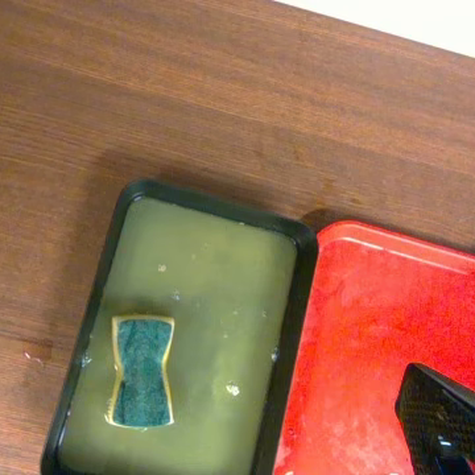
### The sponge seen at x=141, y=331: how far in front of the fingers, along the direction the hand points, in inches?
8.8

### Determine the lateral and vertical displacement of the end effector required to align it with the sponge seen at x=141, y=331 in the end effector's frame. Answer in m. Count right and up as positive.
[-0.043, -0.162]

